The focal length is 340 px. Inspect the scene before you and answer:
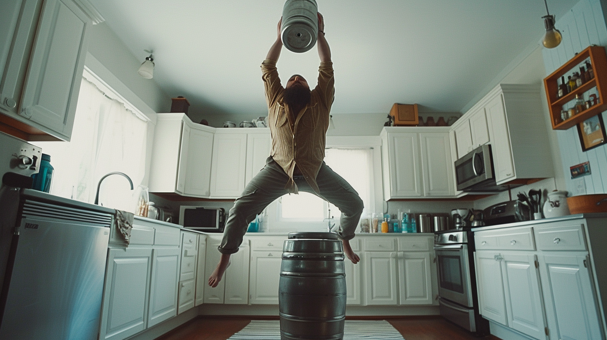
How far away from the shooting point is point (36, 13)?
6.21 ft

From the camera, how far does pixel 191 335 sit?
3.11 meters

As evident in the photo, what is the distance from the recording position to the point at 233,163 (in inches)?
181

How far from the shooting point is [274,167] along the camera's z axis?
6.09 ft

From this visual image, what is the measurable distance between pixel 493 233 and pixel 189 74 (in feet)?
11.9

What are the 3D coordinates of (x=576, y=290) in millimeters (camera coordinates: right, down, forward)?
(1646, 728, 2061)

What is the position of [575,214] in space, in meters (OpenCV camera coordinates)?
(1.63, 0.27, 2.05)

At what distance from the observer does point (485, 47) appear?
350 cm

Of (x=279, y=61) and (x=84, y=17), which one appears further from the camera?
(x=279, y=61)

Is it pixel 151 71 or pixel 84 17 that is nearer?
pixel 84 17

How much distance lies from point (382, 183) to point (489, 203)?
4.40ft

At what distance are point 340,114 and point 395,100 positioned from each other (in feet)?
2.80

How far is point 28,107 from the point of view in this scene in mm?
1811

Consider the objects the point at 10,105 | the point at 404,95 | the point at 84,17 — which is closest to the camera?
the point at 10,105

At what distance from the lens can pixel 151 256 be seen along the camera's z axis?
2721 millimetres

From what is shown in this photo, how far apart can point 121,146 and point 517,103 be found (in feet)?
13.1

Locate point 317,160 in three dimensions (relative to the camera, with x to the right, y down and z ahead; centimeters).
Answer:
(7, -5, 180)

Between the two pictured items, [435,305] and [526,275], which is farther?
[435,305]

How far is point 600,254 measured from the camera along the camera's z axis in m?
1.96

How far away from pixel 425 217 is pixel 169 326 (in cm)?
323

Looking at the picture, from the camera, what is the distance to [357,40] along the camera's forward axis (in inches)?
133

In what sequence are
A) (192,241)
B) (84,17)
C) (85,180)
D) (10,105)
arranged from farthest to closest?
1. (192,241)
2. (85,180)
3. (84,17)
4. (10,105)

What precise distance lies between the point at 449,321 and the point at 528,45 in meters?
2.98
